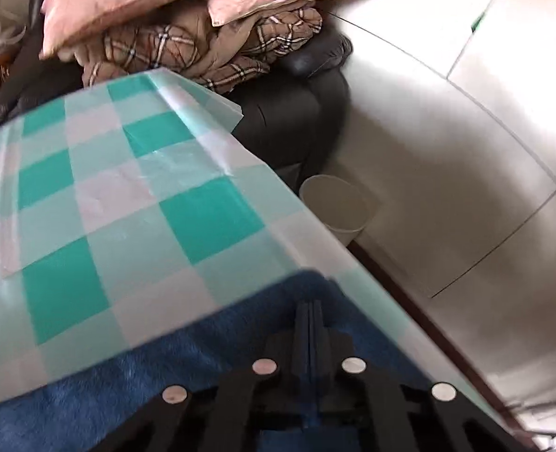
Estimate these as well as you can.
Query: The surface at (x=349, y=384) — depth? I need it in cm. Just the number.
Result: 7.2
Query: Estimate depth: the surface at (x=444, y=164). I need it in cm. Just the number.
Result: 66.6
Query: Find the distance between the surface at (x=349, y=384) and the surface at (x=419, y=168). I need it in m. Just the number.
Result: 0.786
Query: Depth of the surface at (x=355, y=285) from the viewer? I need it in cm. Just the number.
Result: 18.1
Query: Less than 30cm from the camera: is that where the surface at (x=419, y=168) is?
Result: no
